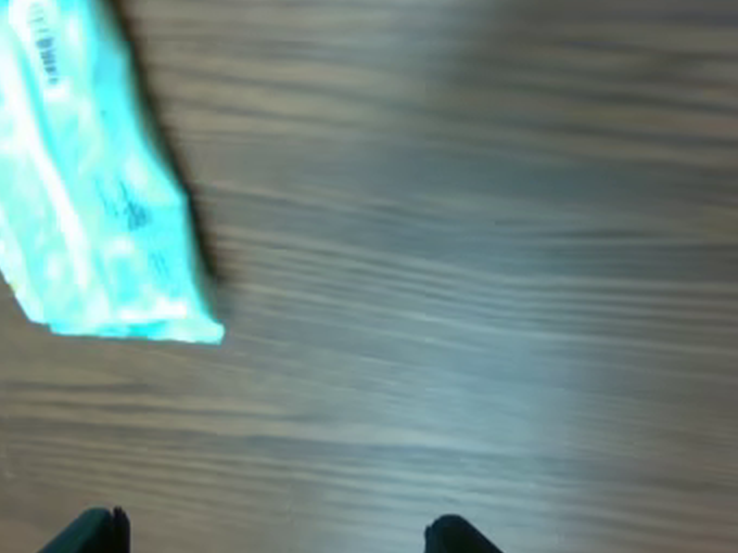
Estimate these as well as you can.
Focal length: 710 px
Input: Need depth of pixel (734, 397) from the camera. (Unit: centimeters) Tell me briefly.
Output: In this image, the depth of pixel (734, 397) is roughly 22.7 centimeters.
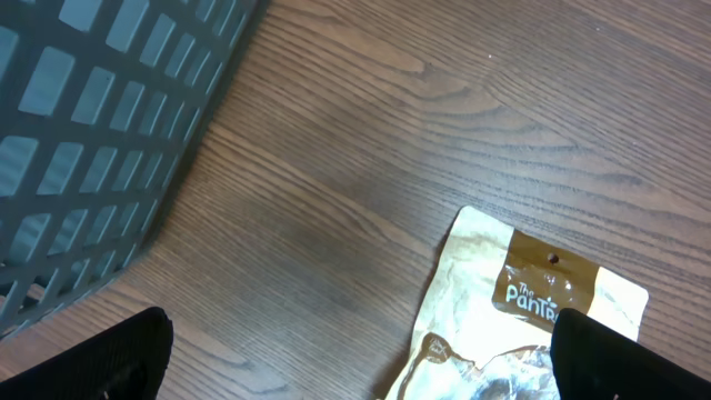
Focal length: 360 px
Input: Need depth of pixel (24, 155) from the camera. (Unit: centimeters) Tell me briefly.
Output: In this image, the depth of pixel (24, 155) is roughly 14.0 centimeters.
